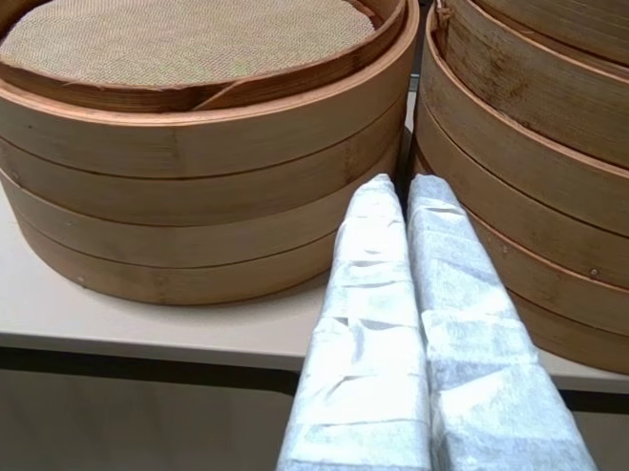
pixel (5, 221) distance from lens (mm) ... 366
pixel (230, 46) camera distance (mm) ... 381
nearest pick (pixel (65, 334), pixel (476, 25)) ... pixel (476, 25)
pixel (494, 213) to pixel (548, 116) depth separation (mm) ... 44
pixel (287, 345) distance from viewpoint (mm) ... 318
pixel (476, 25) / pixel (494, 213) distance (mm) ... 87
